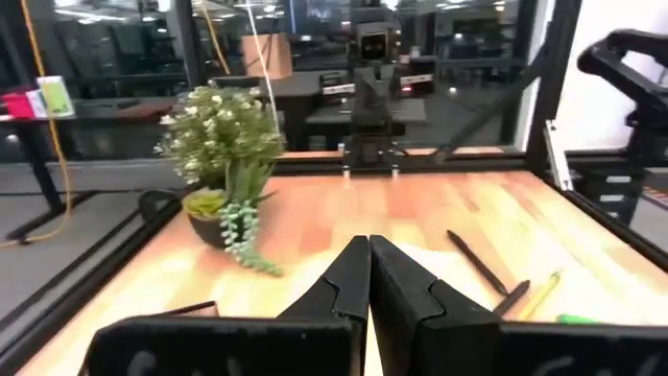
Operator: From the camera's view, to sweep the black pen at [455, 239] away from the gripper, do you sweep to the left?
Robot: no
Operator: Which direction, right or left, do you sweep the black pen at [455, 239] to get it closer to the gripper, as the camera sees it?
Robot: left
